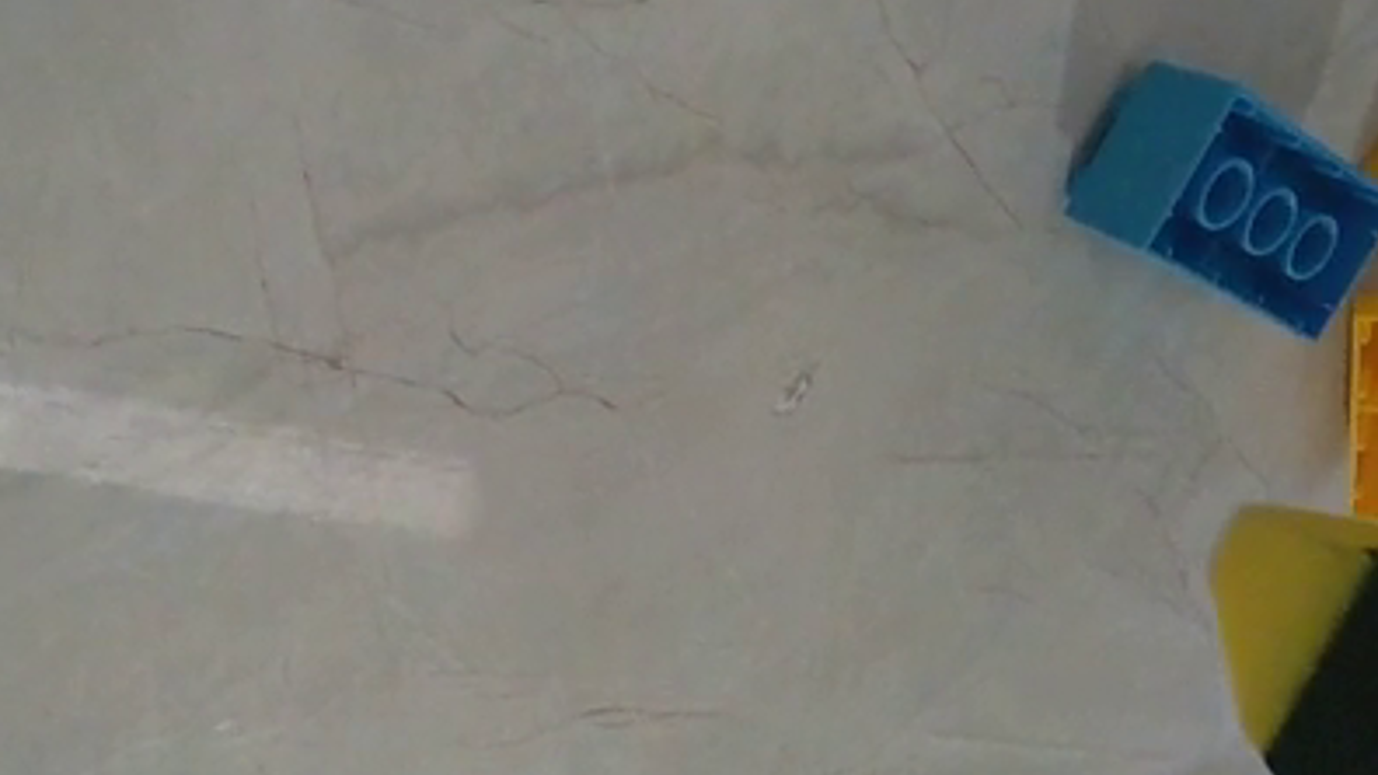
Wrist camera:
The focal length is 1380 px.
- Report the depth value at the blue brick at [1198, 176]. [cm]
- 23.9 centimeters
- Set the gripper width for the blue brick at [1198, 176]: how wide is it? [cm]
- 3.1 centimeters
